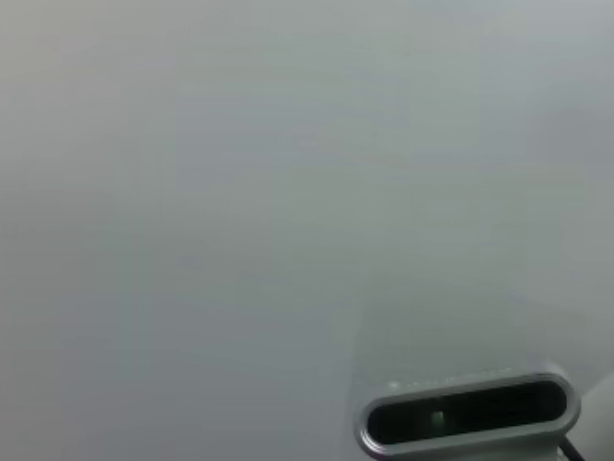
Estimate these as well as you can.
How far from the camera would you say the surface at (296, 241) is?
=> 87.3 centimeters
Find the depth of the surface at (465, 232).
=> 88.4 centimeters
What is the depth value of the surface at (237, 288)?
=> 86.4 centimeters
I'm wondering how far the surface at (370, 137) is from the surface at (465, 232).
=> 10.7 centimeters
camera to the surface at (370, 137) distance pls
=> 88.9 centimeters
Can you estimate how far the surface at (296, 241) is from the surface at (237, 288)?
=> 5.9 centimeters
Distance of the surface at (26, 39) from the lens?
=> 86.9 centimeters
